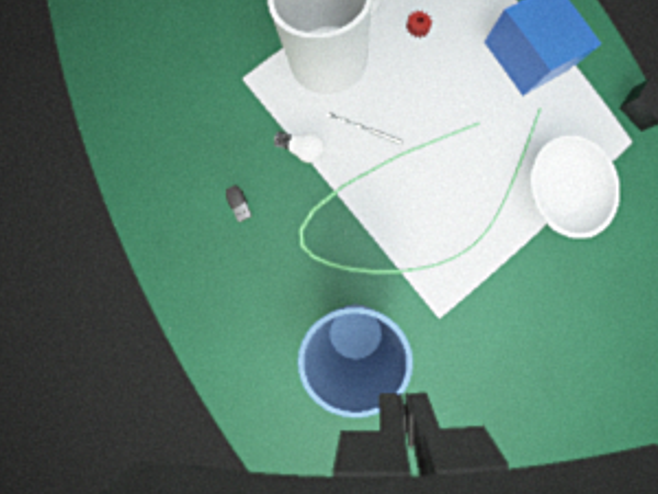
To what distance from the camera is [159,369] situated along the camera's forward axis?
1.176 m

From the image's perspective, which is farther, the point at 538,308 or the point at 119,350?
the point at 119,350

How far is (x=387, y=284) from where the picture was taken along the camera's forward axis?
350 mm

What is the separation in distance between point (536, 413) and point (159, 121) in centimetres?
44.2

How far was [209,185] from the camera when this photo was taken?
36.1cm

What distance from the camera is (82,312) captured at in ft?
3.920

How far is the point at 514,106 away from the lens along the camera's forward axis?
344 millimetres

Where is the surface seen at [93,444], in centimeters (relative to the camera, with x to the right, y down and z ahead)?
(-81.8, 65.2, 119.2)

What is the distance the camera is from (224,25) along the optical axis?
1.189 feet

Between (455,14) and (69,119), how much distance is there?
1326 mm

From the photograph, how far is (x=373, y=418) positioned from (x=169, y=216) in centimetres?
25.2

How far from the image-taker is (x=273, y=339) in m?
0.356

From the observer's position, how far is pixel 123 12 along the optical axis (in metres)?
0.371

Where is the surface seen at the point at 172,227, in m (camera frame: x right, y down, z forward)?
(-0.140, -0.018, 0.363)

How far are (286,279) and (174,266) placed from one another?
0.102m

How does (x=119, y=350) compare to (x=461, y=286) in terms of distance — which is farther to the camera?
(x=119, y=350)
